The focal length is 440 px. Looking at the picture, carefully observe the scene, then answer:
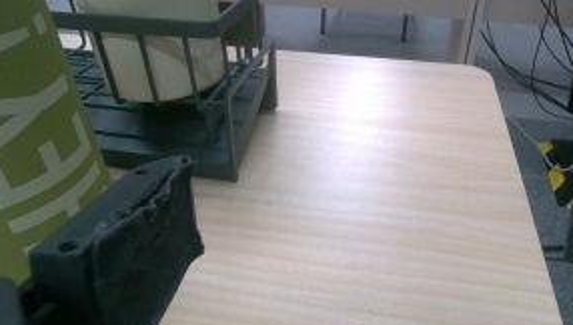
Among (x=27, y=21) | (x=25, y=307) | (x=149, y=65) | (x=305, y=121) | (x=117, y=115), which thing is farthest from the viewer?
(x=305, y=121)

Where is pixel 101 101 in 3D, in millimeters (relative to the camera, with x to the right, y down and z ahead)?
(-131, -44, 328)

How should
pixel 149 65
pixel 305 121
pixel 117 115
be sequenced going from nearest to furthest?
pixel 149 65 → pixel 117 115 → pixel 305 121

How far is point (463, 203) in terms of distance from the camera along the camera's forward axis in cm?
26.0

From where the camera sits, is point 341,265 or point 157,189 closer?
point 157,189

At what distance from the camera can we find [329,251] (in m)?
0.237

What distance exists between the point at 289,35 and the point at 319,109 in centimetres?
196.4

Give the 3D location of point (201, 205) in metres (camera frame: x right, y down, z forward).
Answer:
(-0.050, 0.026, 0.273)

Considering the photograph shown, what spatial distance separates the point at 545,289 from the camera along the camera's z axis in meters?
0.206

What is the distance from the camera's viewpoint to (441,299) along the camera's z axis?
20.7cm

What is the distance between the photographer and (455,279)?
21.5cm

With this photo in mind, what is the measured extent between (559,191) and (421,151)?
1.150 m

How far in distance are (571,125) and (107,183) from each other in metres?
1.698

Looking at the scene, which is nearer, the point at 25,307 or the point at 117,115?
the point at 25,307

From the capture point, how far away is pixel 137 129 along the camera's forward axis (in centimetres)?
30.9

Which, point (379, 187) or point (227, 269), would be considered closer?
point (227, 269)

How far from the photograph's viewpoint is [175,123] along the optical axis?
0.309 m

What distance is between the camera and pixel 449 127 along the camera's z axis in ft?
1.084

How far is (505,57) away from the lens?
1.829m

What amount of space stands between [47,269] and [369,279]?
0.178 m

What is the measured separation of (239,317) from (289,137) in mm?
153

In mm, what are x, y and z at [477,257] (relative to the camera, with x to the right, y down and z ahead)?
(103, 51, 225)
